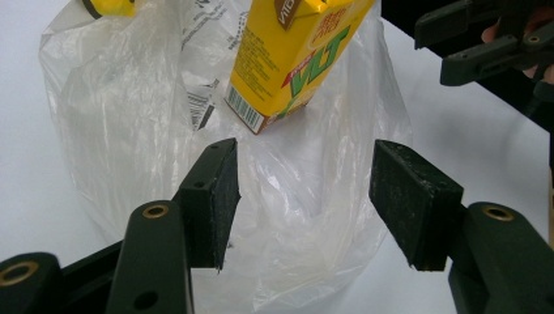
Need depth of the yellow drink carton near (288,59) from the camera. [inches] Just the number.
6.3
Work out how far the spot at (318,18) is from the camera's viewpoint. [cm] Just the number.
13.9
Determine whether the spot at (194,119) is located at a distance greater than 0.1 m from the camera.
yes
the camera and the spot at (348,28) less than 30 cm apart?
yes
